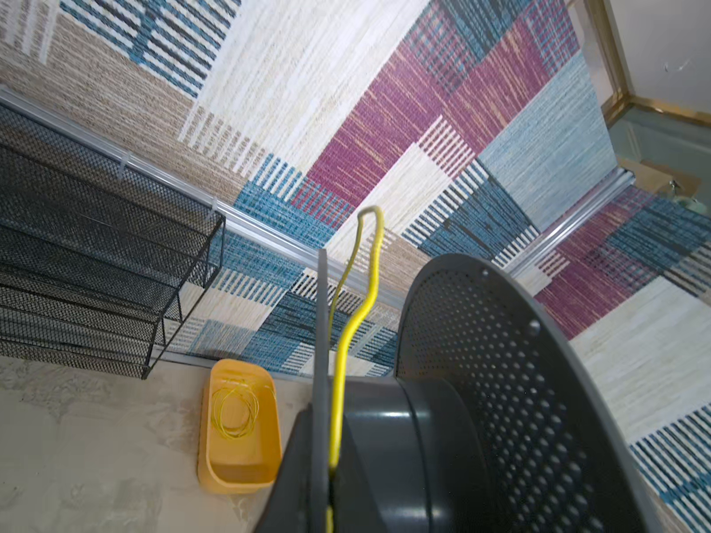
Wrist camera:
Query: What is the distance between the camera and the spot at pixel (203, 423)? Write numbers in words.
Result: fifty-seven centimetres
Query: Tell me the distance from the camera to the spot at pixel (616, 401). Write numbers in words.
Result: seventy-two centimetres
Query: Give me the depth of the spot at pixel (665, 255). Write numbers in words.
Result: seventy-three centimetres
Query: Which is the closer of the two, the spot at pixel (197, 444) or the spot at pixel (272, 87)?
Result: the spot at pixel (272, 87)
